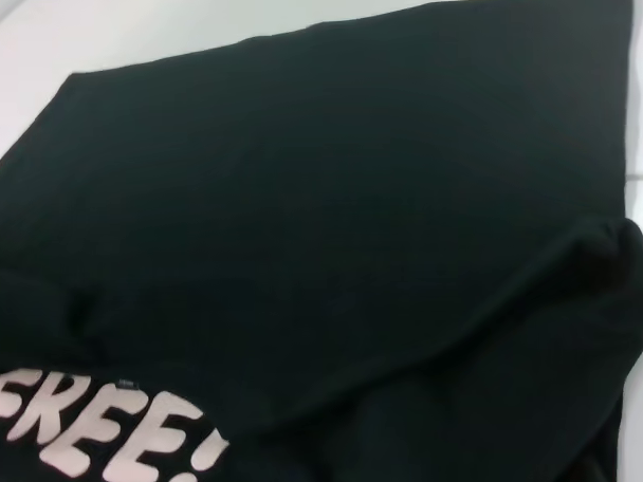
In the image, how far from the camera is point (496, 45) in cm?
43.8

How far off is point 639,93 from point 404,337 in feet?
0.652

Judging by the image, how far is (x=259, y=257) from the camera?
1.224ft

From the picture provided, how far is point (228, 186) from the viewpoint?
43.5 centimetres

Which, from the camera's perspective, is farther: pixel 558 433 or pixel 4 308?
pixel 4 308

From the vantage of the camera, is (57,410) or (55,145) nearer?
(57,410)

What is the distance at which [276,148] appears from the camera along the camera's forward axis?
44.7 cm

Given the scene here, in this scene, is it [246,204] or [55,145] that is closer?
[246,204]

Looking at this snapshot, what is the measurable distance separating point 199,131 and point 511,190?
0.852 feet

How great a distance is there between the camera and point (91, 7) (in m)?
0.810

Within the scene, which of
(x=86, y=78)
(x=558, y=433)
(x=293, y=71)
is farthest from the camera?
(x=86, y=78)

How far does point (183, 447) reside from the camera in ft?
0.971

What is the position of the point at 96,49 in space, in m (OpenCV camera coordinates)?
(-0.244, -0.209, 0.708)

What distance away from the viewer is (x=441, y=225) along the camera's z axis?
1.114 feet

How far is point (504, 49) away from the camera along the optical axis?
0.432 metres

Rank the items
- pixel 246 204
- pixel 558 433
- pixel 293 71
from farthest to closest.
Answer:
pixel 293 71
pixel 246 204
pixel 558 433

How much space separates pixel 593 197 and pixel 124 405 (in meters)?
0.257

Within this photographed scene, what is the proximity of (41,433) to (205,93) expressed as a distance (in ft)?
1.007

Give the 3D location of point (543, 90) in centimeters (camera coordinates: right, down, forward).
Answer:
(13.3, -9.1, 38.8)

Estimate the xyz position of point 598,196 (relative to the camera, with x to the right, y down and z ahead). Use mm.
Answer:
(136, -22, 316)

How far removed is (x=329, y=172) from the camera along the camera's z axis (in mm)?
407

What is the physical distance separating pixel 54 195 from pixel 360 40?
26.9cm

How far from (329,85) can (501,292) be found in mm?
246
